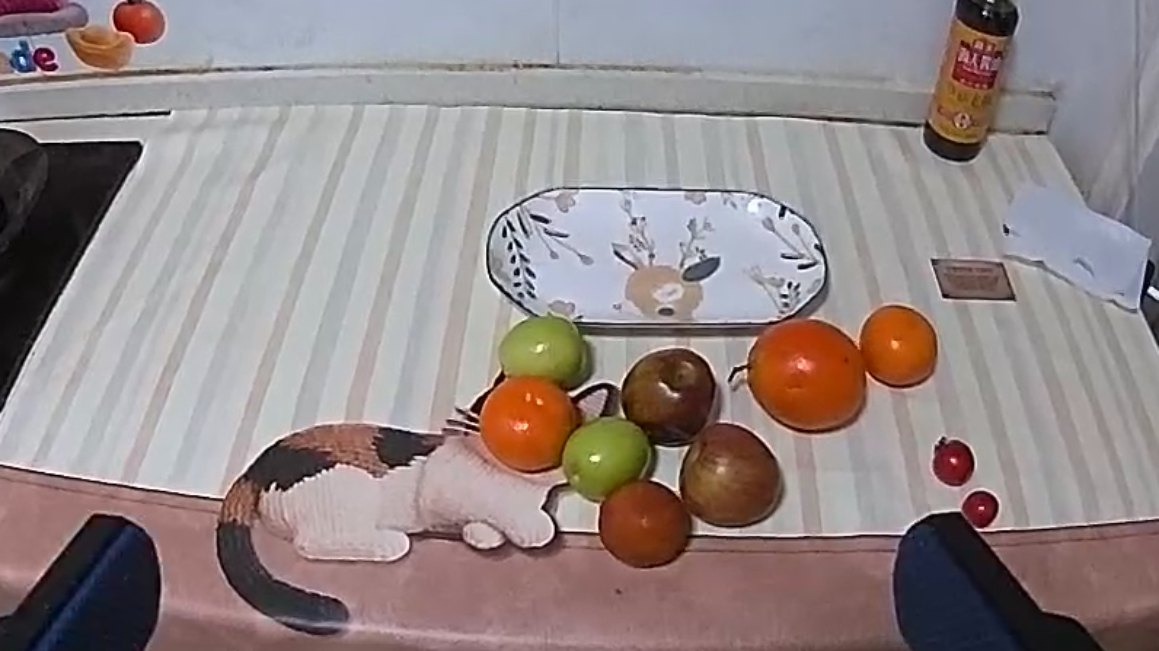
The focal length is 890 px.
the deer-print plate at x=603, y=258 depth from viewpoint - 0.731 m
